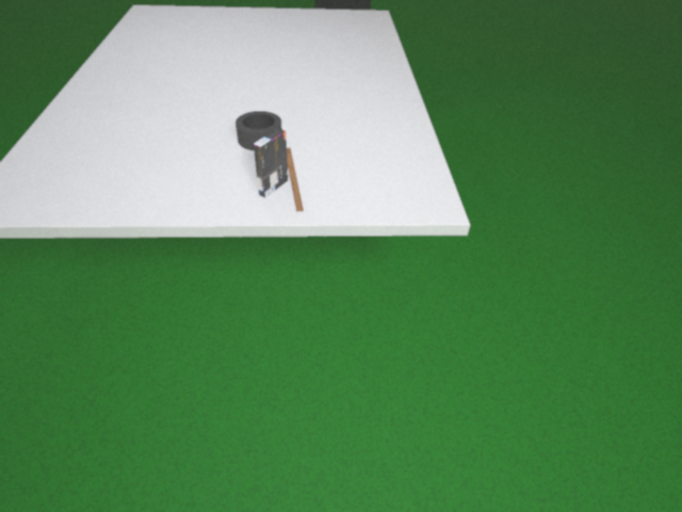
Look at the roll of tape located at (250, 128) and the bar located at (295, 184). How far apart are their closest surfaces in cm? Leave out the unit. 2.2
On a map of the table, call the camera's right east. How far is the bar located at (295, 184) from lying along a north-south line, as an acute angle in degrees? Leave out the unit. 12
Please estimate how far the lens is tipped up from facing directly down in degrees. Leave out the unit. 47
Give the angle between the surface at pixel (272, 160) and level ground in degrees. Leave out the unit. 90
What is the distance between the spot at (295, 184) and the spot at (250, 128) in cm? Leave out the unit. 25.2
